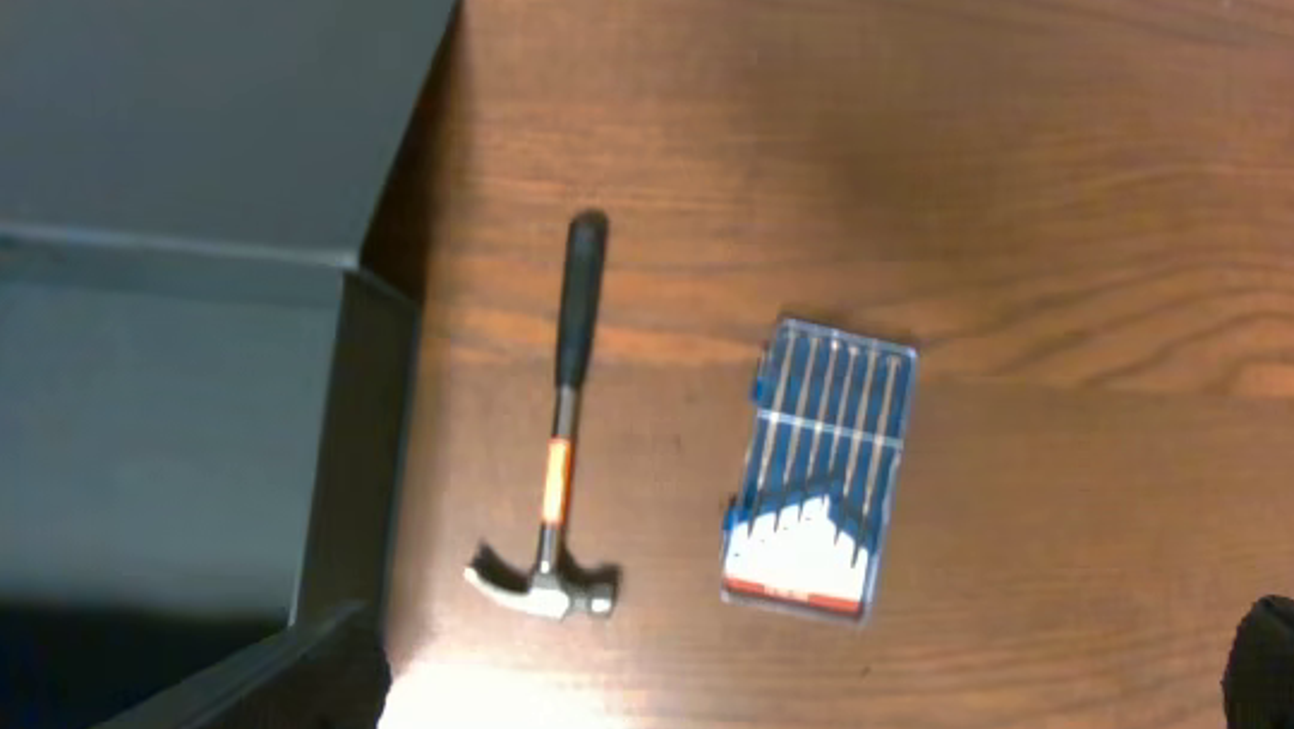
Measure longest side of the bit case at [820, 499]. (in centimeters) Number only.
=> 13.4
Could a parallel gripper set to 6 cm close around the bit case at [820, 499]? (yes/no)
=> no
